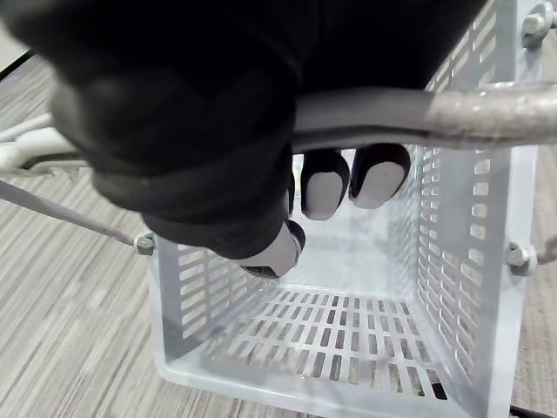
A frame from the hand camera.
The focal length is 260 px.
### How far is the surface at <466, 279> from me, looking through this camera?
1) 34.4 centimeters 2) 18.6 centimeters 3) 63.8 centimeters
2) 18.6 centimeters

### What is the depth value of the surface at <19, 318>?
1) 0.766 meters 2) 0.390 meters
1) 0.766 meters

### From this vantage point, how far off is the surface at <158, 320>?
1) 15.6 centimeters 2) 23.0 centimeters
2) 23.0 centimeters

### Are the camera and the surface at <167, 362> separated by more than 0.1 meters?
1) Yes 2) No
1) Yes

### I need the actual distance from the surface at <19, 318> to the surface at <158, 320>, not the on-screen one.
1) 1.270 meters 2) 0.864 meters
2) 0.864 meters

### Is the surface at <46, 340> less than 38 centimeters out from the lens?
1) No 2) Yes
1) No

